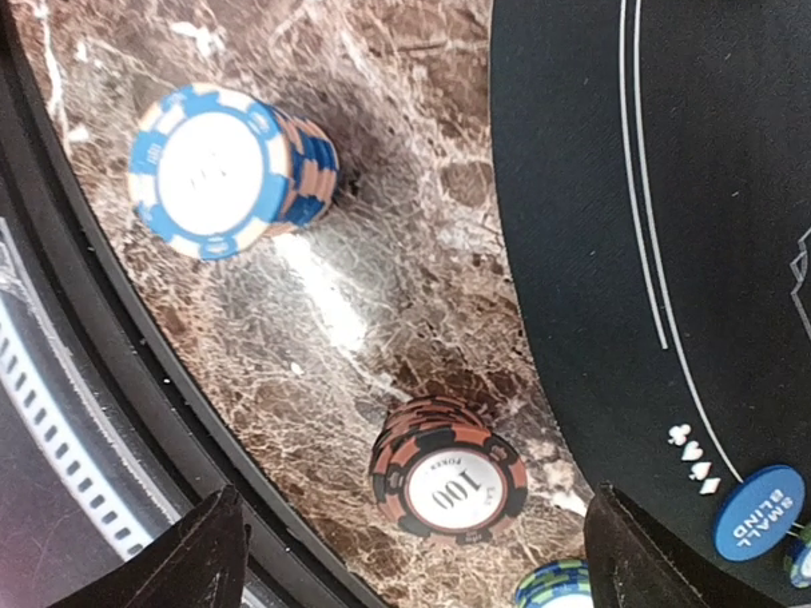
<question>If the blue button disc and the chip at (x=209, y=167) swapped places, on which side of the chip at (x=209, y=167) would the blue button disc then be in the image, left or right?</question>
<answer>left</answer>
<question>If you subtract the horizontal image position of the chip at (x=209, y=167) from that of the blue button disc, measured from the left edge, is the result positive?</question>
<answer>yes</answer>
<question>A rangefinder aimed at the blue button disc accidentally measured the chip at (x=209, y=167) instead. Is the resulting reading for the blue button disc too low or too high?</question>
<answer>too low</answer>
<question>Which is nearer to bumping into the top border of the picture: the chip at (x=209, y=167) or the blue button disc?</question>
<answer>the chip</answer>
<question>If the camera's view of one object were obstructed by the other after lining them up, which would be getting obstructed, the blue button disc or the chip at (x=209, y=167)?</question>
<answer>the blue button disc</answer>
